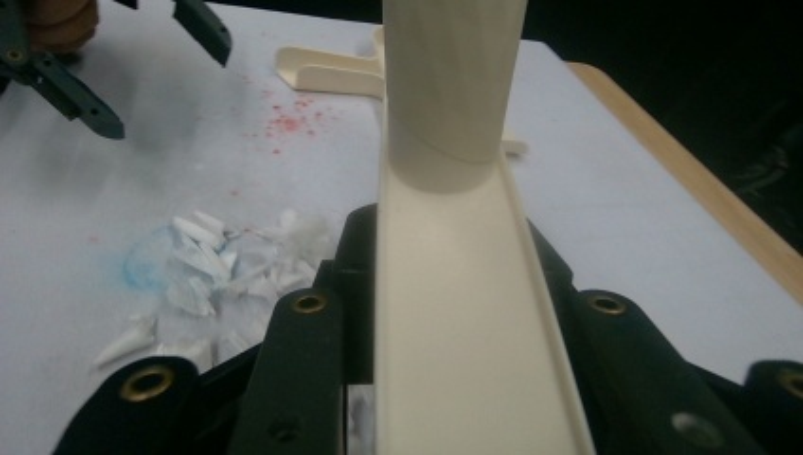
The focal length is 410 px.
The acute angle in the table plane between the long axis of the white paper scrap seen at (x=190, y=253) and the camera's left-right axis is 35°.
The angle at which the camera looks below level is 46°.
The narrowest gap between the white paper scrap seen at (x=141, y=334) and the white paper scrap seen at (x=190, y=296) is 10 mm.
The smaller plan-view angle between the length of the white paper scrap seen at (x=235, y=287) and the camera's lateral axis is 55°.
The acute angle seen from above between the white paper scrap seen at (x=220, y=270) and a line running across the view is 55°.
